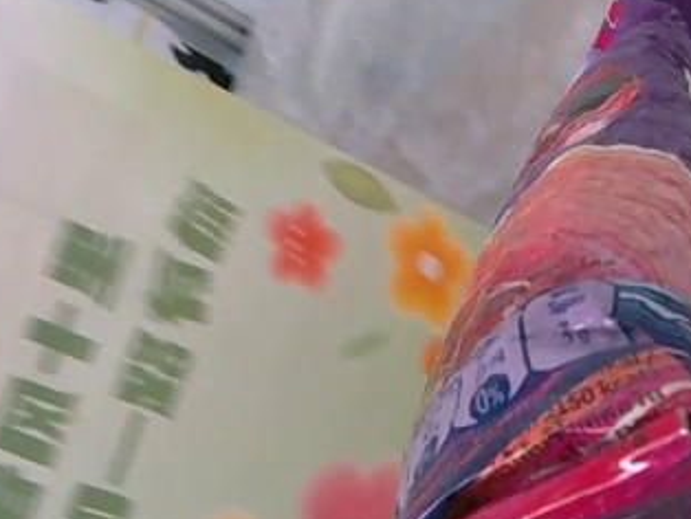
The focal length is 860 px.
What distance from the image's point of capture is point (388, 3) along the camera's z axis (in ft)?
2.083

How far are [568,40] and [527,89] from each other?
3.3cm

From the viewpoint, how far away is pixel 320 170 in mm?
294

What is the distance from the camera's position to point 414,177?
52.5 centimetres

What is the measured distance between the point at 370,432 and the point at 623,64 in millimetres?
188

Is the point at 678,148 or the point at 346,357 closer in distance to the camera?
the point at 678,148

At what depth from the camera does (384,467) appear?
29.8 cm

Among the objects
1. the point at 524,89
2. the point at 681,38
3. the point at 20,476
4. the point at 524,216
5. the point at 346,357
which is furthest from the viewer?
the point at 524,89

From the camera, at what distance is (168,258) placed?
256mm

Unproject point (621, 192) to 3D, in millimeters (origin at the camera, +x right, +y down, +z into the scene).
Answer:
(32, -8, 99)

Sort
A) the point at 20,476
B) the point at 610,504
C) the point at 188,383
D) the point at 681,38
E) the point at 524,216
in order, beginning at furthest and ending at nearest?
the point at 188,383 > the point at 20,476 > the point at 681,38 > the point at 524,216 > the point at 610,504

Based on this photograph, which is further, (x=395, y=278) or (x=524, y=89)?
(x=524, y=89)

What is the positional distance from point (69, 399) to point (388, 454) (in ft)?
0.373

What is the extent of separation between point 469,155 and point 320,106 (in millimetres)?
205

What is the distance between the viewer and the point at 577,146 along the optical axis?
0.372 feet

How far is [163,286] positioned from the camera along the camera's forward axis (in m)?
0.255

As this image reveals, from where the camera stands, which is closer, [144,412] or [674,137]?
[674,137]

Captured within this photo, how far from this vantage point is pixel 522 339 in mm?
84

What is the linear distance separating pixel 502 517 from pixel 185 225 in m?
0.198

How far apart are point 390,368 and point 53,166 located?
0.132m

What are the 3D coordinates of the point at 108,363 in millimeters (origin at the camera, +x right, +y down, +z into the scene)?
(-65, 29, 243)

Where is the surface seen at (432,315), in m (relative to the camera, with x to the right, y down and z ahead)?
(0.032, 0.021, 0.317)

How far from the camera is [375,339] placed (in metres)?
0.300
